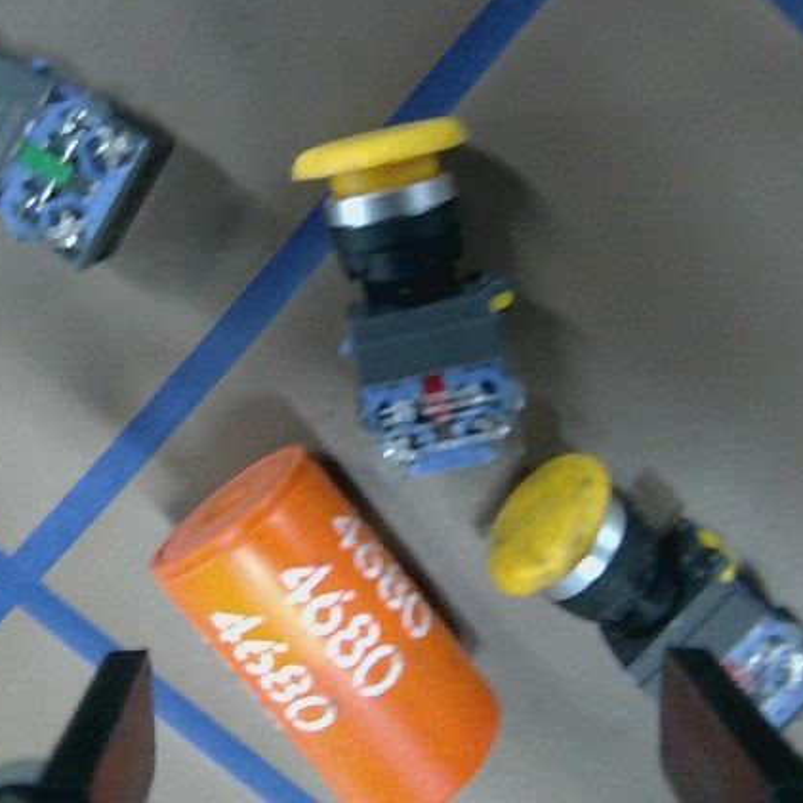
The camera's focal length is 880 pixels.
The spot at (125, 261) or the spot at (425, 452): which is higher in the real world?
The spot at (425, 452)
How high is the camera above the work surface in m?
0.217 m
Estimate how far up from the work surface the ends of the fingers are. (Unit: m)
0.070 m
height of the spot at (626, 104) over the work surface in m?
0.000 m
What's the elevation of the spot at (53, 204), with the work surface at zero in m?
0.027 m
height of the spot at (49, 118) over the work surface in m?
0.028 m
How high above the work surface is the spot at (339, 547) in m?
0.034 m
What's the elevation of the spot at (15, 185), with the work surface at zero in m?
0.028 m
